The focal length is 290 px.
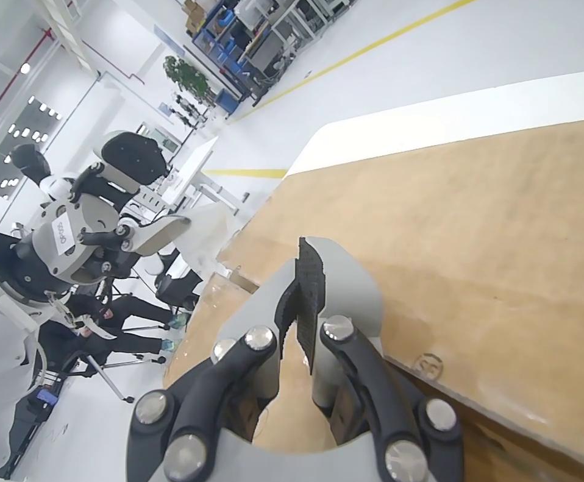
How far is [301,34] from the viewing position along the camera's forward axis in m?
4.652

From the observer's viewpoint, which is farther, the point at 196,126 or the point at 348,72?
the point at 196,126

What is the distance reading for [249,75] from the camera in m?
5.101

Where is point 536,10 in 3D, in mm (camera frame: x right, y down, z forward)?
(1141, -1090, 1282)

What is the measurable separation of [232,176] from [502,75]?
9.509 feet

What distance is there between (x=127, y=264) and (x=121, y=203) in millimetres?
82

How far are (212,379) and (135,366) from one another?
10.090 feet

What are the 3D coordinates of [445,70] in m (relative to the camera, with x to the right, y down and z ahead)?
(0.829, -0.930, 1.577)

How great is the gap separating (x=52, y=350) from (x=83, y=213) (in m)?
2.284

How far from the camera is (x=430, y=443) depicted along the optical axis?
2.42 inches

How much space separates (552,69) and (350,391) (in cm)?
155.5

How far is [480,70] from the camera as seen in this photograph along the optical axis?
4.475 ft

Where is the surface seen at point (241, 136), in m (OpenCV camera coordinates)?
(-0.784, -1.529, 4.458)

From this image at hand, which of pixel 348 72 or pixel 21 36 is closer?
pixel 348 72

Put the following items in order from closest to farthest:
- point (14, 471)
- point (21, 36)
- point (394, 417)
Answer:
point (394, 417), point (14, 471), point (21, 36)

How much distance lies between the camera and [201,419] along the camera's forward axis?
61mm

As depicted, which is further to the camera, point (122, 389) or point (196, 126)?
point (196, 126)

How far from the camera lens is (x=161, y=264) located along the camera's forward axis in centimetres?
214.5

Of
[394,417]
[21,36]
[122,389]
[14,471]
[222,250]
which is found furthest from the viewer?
[21,36]

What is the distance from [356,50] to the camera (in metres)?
2.797

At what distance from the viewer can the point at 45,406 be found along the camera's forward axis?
12.795ft

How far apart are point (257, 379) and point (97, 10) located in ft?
26.848

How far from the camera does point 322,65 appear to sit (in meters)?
3.364
